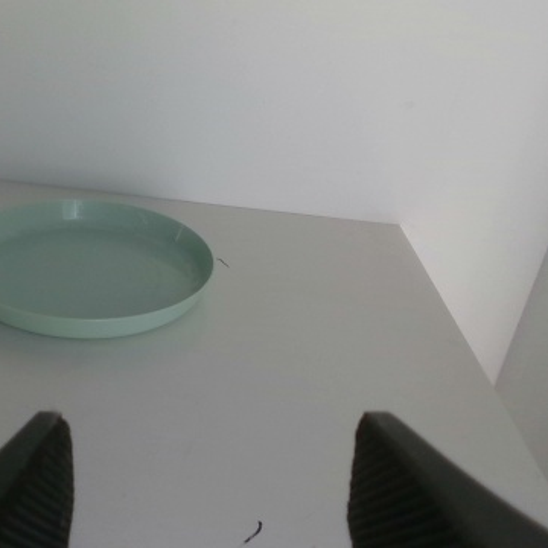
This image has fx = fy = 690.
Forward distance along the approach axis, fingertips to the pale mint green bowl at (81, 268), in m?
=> 0.369 m
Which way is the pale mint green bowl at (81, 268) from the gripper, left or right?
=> Left
